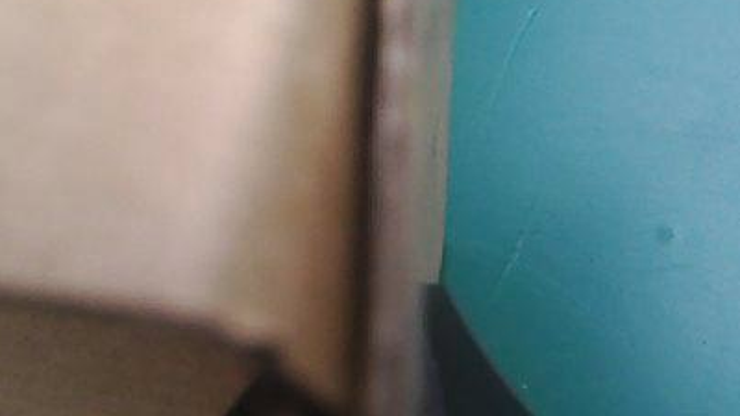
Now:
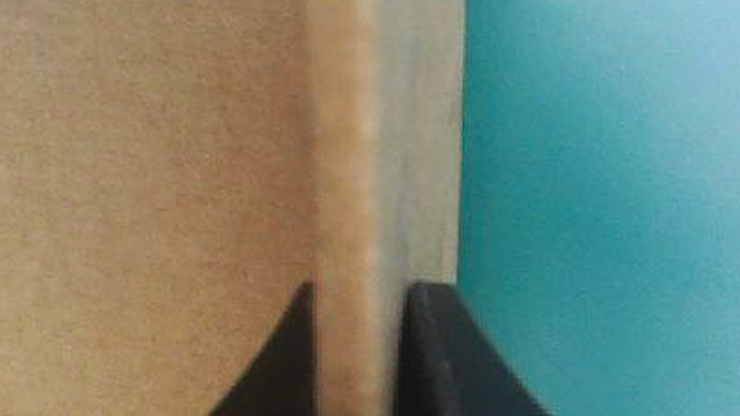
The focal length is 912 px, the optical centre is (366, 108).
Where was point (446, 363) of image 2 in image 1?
on the gripper
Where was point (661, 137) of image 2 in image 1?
out of view
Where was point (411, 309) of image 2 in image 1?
on the gripper
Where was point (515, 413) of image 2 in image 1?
on the gripper
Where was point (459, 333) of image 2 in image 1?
on the gripper
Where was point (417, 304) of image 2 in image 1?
on the gripper
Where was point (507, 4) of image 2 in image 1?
out of view
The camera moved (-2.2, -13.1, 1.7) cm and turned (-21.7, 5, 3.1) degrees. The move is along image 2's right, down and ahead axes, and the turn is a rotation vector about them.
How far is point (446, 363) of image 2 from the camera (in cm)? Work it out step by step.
In image 1: it moves with the camera, so can't triangulate
Depth by eye ≈ 9.5 cm
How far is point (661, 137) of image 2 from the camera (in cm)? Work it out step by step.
In image 1: out of view, so can't triangulate
Depth by eye ≈ 19.7 cm
